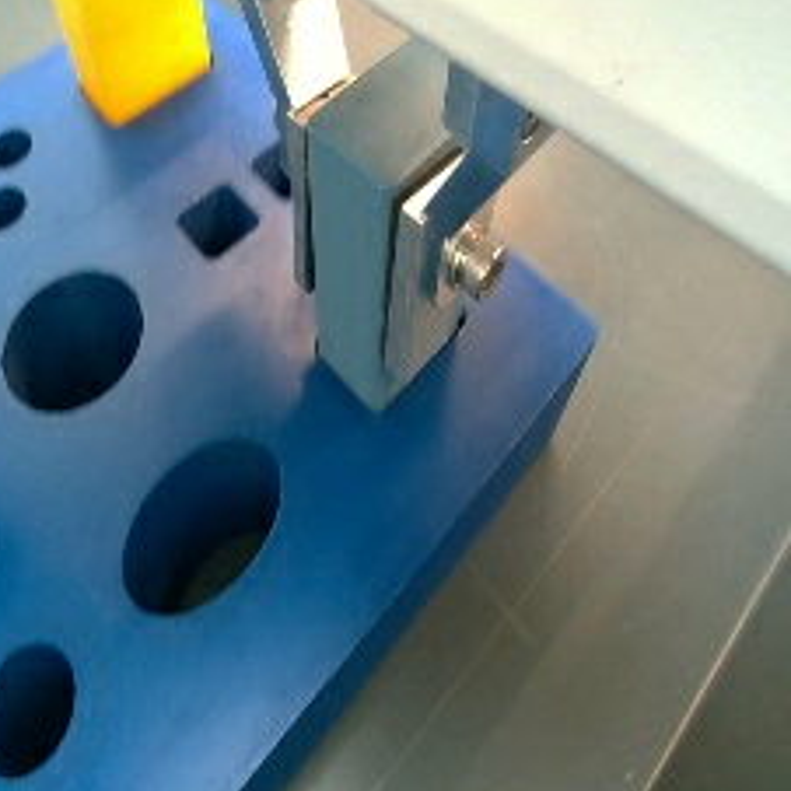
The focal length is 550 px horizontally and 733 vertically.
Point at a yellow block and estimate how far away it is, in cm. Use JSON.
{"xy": [127, 33], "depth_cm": 20.4}
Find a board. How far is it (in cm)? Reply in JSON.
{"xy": [316, 628], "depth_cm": 13.5}
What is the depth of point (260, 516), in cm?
18.8
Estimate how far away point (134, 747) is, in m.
0.123
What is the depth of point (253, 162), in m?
0.207
